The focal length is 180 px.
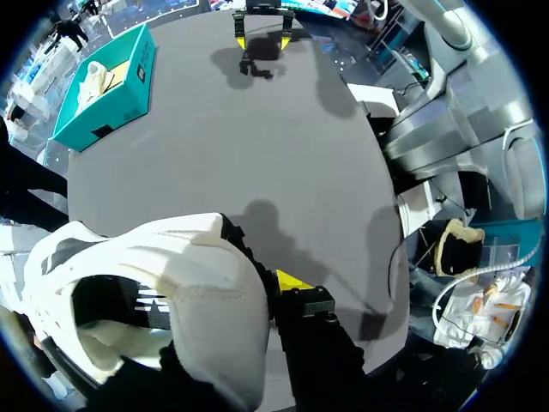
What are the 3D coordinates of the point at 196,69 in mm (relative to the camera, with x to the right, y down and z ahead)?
(-216, -403, 397)

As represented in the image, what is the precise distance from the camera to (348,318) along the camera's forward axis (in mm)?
380

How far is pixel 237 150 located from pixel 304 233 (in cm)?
23.5

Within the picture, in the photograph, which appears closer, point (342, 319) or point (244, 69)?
point (342, 319)

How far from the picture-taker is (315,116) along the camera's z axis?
0.426 m

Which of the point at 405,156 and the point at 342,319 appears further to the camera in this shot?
the point at 405,156

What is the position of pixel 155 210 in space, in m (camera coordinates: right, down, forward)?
(-0.251, 0.012, 0.349)

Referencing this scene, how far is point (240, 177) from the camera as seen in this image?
38.3cm

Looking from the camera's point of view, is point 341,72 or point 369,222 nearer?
point 369,222

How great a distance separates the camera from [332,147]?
0.422 metres

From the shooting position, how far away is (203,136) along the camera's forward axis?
38.1 centimetres

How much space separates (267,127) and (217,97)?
159 millimetres

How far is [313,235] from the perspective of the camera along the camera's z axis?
0.391 metres

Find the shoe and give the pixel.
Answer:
[172, 284]

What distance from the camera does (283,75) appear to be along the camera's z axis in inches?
16.91

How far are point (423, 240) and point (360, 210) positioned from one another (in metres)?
1.622

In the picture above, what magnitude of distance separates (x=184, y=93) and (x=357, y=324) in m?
0.796

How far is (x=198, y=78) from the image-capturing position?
395 millimetres
